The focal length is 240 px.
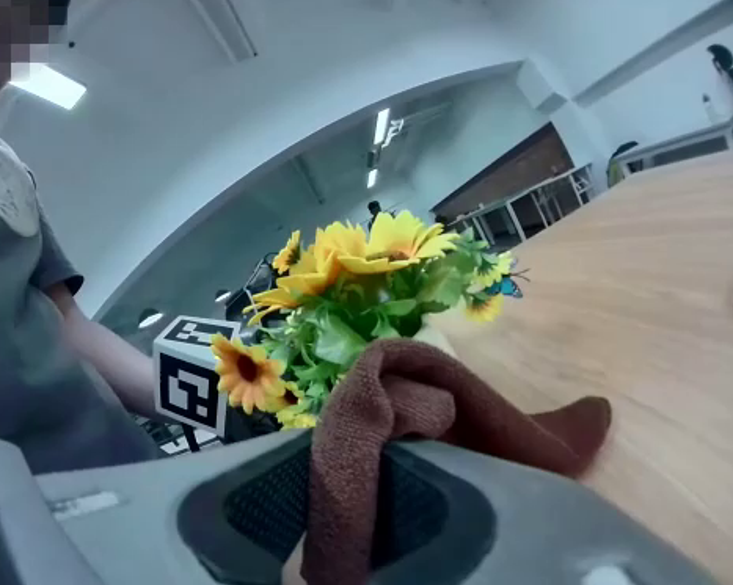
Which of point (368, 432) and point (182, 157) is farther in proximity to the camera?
point (182, 157)

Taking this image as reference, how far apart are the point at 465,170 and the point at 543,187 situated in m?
2.006

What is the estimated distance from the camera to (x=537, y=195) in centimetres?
305.4

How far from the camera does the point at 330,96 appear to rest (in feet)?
6.285

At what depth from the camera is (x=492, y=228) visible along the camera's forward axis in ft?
16.064

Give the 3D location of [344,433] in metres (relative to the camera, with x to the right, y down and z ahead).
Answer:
(-0.007, 0.051, 0.076)

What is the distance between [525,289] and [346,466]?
1.343 feet

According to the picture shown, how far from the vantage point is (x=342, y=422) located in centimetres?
7.7

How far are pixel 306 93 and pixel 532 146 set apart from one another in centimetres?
314.7

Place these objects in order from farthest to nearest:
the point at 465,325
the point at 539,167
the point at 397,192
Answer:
the point at 397,192 > the point at 539,167 > the point at 465,325

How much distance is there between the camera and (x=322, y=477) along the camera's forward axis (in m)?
0.073

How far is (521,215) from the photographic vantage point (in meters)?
3.776

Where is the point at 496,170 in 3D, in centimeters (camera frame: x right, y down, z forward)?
(236.2, -221.3, 382.2)

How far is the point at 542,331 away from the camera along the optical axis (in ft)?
0.814

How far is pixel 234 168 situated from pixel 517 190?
13.923 ft

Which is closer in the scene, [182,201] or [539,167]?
[182,201]

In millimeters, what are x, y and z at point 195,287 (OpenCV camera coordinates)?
(-3778, -156, 4486)

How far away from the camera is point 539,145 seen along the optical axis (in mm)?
2745

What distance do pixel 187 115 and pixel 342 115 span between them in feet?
5.422

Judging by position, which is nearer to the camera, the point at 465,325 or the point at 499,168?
the point at 465,325

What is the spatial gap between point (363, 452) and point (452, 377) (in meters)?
0.045

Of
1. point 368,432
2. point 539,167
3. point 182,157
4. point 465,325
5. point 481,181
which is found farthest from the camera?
point 481,181

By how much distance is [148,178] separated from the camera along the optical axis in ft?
6.022
